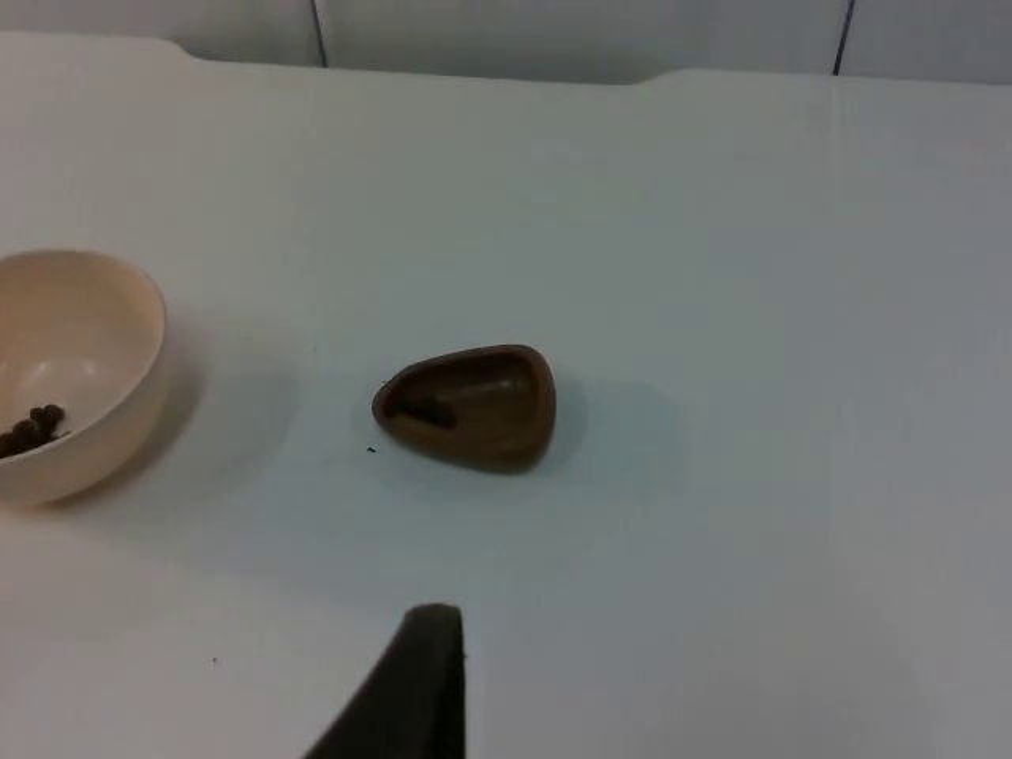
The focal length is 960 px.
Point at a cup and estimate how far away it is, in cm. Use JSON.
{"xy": [470, 408], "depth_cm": 50.1}
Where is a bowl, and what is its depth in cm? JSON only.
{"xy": [105, 340], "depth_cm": 53.9}
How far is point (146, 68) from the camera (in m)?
0.770
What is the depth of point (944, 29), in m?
0.668
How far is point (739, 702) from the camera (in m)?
0.401
